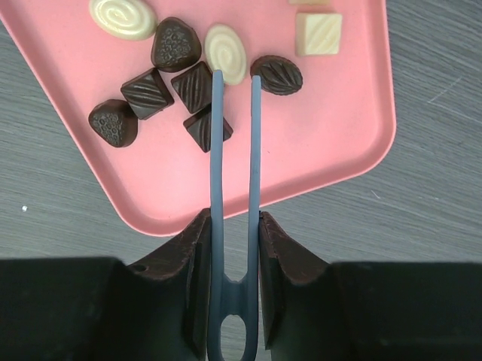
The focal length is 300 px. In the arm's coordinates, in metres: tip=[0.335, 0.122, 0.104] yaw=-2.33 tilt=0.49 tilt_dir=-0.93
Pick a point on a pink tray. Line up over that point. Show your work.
Pink tray: pixel (328, 131)
Spot straight below the gripper: (229, 161)
Offset right in the image ≈ 0.076 m
Offset up in the image ≈ 0.023 m
Image right, in the arm's axes = (cos(yaw), sin(yaw)) = (cos(-2.33), sin(-2.33)) = (-0.688, -0.725)
Image up, in the arm's axes = (-sin(yaw), cos(yaw)) = (0.725, -0.688)
Move = offset right × image right + offset up × image up = 0.076 × (-0.688, -0.725) + 0.023 × (0.725, -0.688) = (-0.036, -0.071) m
New position = tip + move = (0.335, 0.122) + (-0.036, -0.071) = (0.299, 0.051) m
Length of the move = √((-0.036)² + (-0.071)²) = 0.080 m
Lined up before moving (within 0.02 m)? 0.080 ≥ 0.02, so no
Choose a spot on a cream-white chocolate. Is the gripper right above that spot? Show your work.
Cream-white chocolate: pixel (128, 19)
Spot straight below the gripper: (229, 161)
Offset right in the image ≈ -0.058 m
Offset up in the image ≈ 0.095 m
Image right, in the arm's axes = (cos(yaw), sin(yaw)) = (cos(-2.33), sin(-2.33)) = (-0.688, -0.725)
Image up, in the arm's axes = (-sin(yaw), cos(yaw)) = (0.725, -0.688)
Move = offset right × image right + offset up × image up = -0.058 × (-0.688, -0.725) + 0.095 × (0.725, -0.688) = (0.109, -0.023) m
New position = tip + move = (0.335, 0.122) + (0.109, -0.023) = (0.444, 0.099) m
Length of the move = √(0.109² + (-0.023)²) = 0.111 m
Lined up (within 0.02 m)? 0.111 ≥ 0.02, so no
